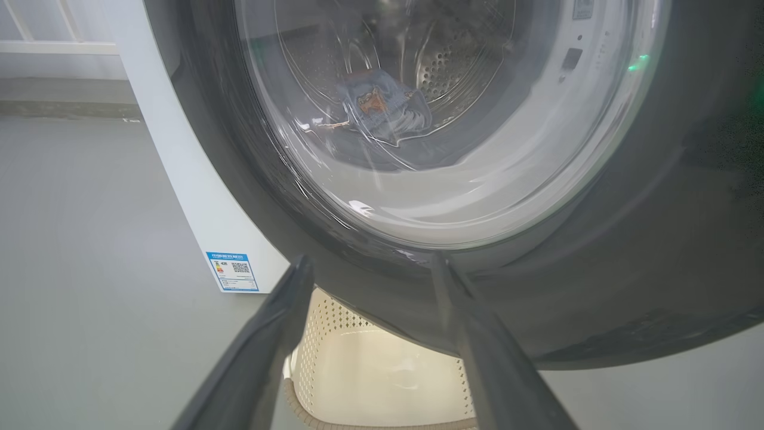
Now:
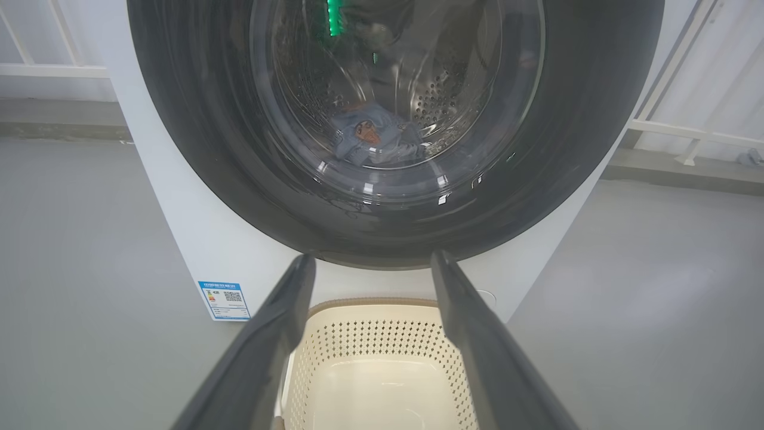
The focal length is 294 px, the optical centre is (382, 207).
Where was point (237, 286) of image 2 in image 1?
[245, 257]
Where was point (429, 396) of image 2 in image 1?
[433, 364]
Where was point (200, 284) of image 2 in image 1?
[208, 255]
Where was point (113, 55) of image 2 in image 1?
[114, 18]
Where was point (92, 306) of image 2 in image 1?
[103, 279]
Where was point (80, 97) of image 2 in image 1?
[82, 75]
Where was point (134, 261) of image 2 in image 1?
[142, 236]
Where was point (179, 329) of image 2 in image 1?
[189, 301]
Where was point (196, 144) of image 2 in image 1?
[200, 109]
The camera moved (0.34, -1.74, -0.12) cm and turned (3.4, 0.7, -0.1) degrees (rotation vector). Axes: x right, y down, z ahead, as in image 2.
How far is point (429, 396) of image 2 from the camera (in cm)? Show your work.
In image 1: (433, 364)
Lens distortion: small
Without the rotation = (433, 364) rotated by (-3.4, -0.7, 0.1) degrees = (431, 387)
Shift in y = 387 − 396 = -9 px, too small to triangulate
Depth by eye ≈ 48.5 cm
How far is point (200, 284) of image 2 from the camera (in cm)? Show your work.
In image 1: (208, 255)
Lens distortion: small
Without the rotation = (208, 255) rotated by (-3.4, -0.7, 0.1) degrees = (201, 273)
Shift in y = 273 − 284 = -11 px
Pixels from centre = 273 − 207 = 66 px
Depth = (focal length × move down − pixels from centre × move ahead) / shift = (294 × (-1.74) − 66 × (-0.12)) / (-11) = (-511.56 − (-7.92)) / (-11) = -503.64 / (-11) = 45.8 cm
